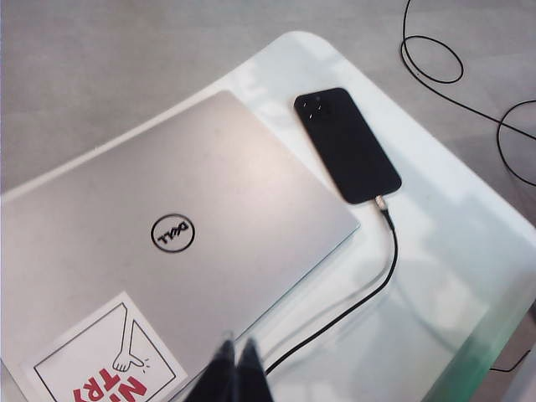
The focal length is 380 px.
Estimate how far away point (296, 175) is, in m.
0.422
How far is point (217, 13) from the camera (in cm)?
153.7
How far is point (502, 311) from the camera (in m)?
0.417
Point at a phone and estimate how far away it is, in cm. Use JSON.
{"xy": [362, 171], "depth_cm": 45.8}
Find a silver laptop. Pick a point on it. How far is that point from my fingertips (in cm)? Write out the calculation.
Where the fingertips would meet: pixel (237, 354), depth ≈ 9.5 cm
Silver laptop: pixel (198, 218), depth ≈ 37.5 cm
Ahead = object depth - fingertip depth = 37.5 - 9.5 = 28.0 cm
Right of the fingertips ≈ -6.7 cm
Down from the fingertips ≈ -2.2 cm
Straight-line distance = √(ahead² + right² + down²) = √(28.0² + (-6.7)² + (-2.2)²) = 28.9 cm
